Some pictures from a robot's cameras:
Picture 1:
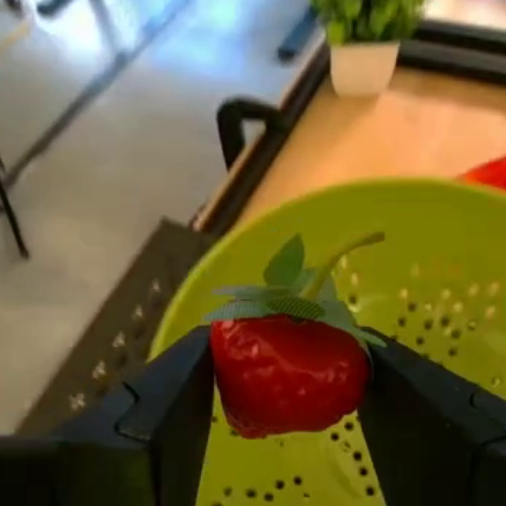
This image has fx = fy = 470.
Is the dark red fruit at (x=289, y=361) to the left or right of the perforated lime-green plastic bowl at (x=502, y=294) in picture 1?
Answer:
left
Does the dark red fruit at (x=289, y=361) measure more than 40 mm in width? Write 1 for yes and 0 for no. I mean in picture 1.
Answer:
0
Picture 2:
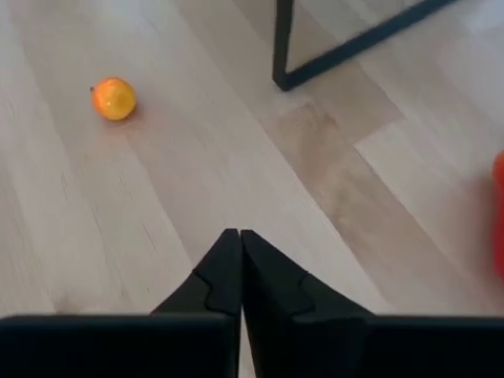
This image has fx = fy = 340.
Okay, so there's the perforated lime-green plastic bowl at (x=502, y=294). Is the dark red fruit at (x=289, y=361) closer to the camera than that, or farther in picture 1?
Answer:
closer
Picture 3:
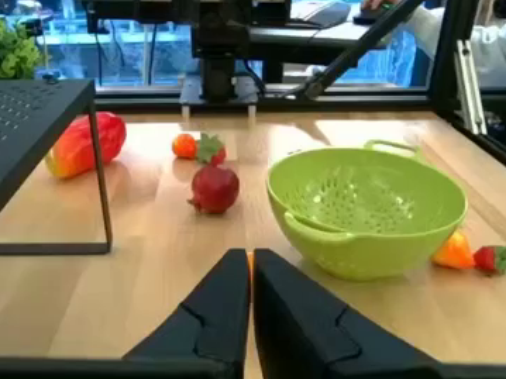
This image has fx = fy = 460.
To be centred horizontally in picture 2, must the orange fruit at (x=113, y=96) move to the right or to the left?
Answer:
right
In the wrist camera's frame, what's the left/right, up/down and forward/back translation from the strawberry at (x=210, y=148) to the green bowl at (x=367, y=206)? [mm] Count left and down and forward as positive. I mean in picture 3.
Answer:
[-132, 65, -170]
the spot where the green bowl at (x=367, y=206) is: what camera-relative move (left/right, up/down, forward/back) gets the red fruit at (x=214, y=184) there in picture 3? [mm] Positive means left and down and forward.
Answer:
[-129, 20, -58]
